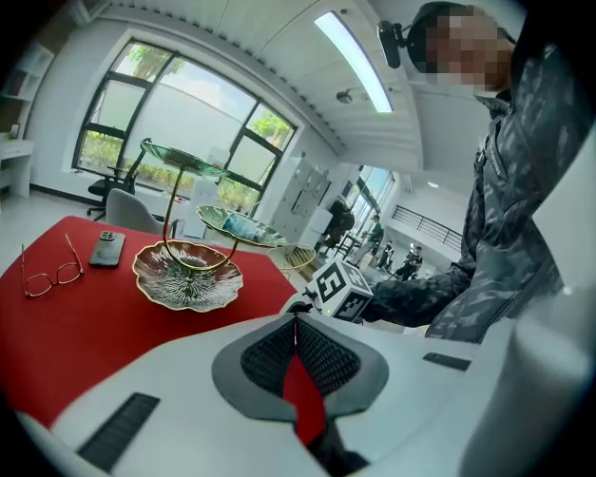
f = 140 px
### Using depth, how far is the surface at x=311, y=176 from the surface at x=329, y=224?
138 centimetres

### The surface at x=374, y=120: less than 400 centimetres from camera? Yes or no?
yes

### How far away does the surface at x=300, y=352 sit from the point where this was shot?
9 centimetres

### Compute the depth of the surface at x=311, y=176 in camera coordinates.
261 centimetres

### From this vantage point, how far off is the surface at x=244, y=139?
227 centimetres

